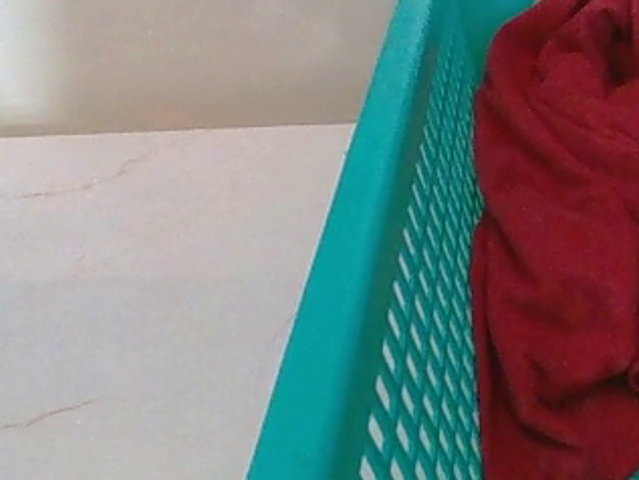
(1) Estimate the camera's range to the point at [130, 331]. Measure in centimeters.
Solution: 32.8cm
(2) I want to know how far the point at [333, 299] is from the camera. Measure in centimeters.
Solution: 15.3cm
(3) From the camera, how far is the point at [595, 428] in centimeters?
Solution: 21.9cm
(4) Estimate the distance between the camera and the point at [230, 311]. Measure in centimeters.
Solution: 32.9cm
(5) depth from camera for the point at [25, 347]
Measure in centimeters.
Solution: 33.0cm
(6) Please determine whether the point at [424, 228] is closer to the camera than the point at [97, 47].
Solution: yep
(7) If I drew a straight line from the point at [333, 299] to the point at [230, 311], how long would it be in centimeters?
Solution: 18.1cm
